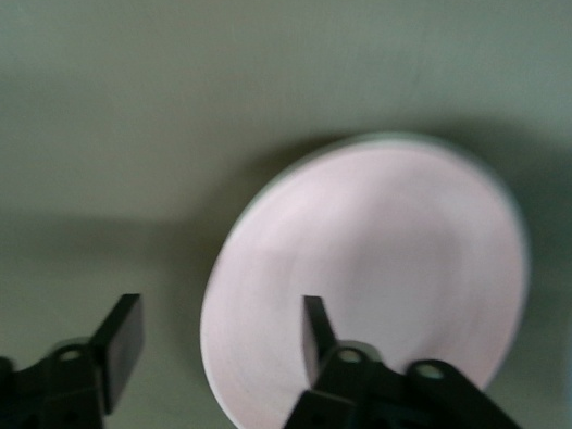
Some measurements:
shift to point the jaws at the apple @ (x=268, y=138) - Not visible.
the pink plate @ (x=374, y=266) forward distance from tips along the approach axis - 0.07 meters.
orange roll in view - No.
